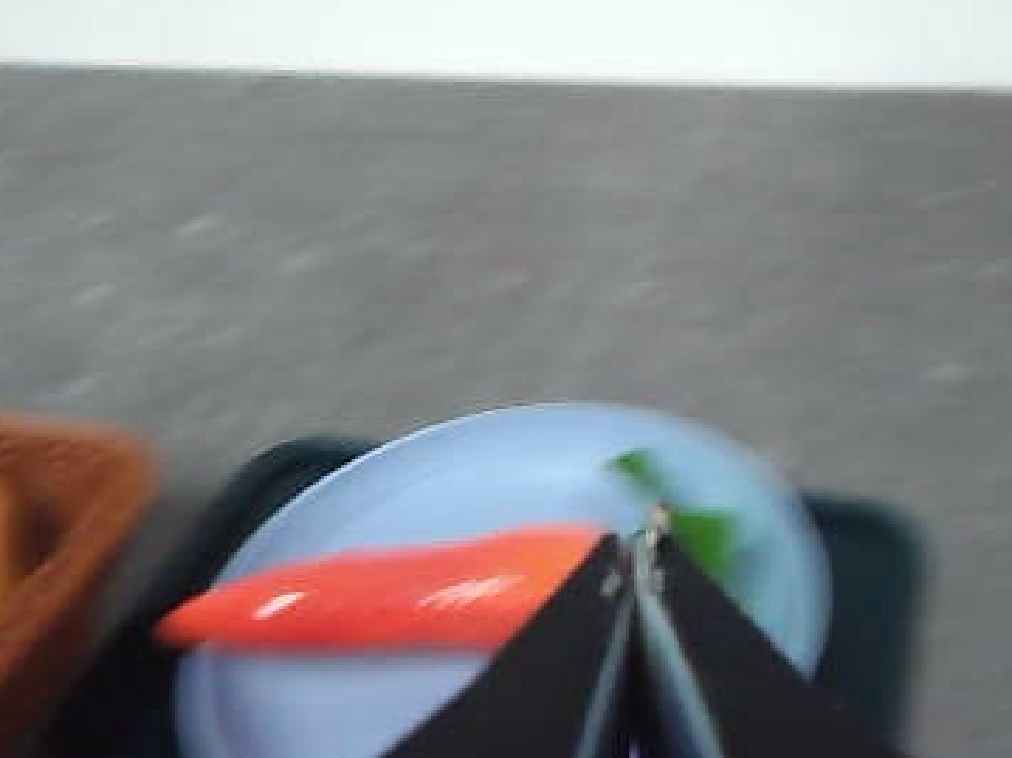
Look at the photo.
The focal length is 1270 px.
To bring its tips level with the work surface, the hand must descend 0.241 m.
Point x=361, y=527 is 0.019 m above the work surface.
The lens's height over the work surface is 0.335 m.
